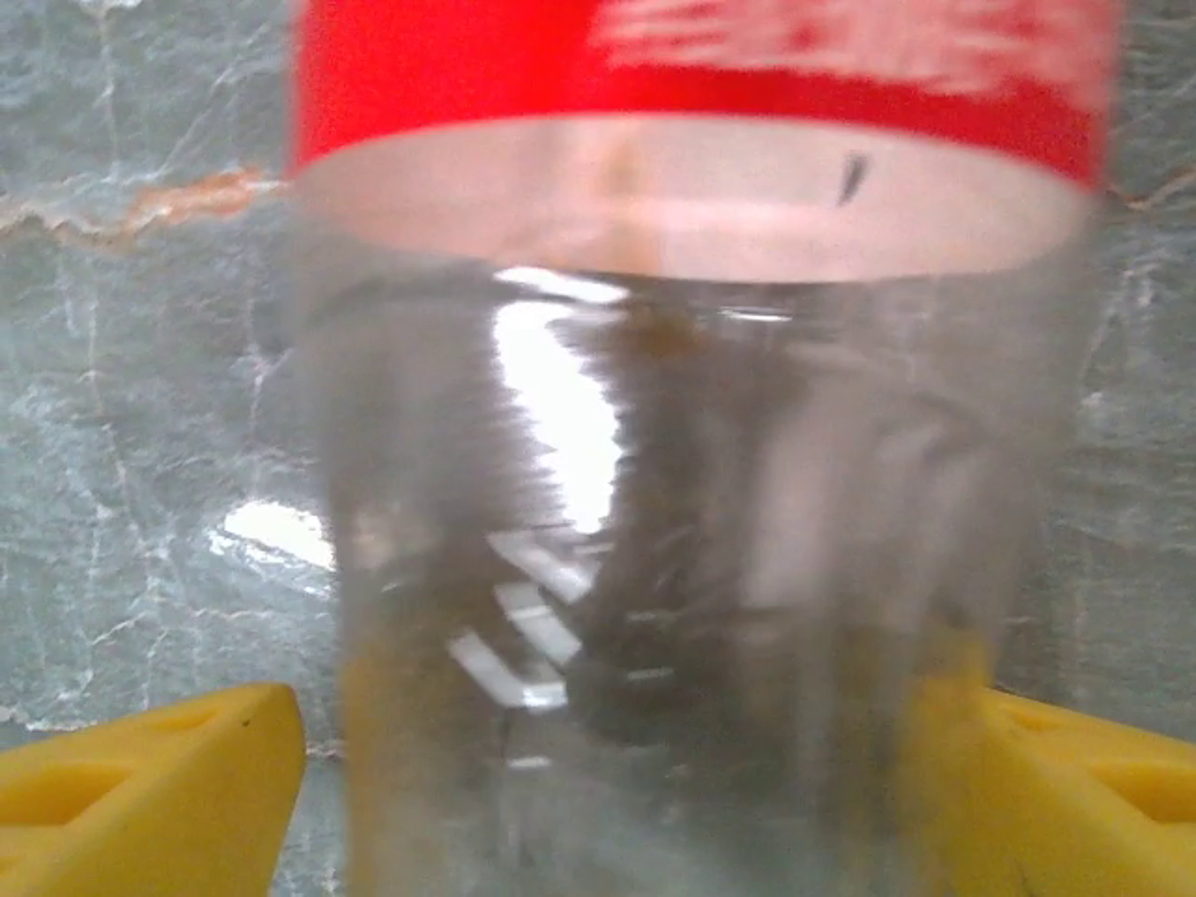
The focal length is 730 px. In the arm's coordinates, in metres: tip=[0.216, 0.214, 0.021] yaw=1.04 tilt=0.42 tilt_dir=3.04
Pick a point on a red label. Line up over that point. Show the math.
Red label: pixel (1006, 75)
Where the gripper would land: (608, 717)
Offset right in the picture ≈ 0.046 m
Offset up in the picture ≈ 0.077 m
Picture right, in the arm's axes = (cos(yaw), sin(yaw)) = (cos(1.04), sin(1.04)) = (0.506, 0.862)
Picture up, in the arm's axes = (-sin(yaw), cos(yaw)) = (-0.862, 0.506)
Move = offset right × picture right + offset up × picture up = 0.046 × (0.506, 0.862) + 0.077 × (-0.862, 0.506) = (-0.043, 0.079) m
Target = tip + move = (0.216, 0.214) + (-0.043, 0.079) = (0.173, 0.293) m
Distance to move = √((-0.043)² + 0.079²) = 0.090 m
Already lined up (within 0.02 m)? 0.090 ≥ 0.02, so no
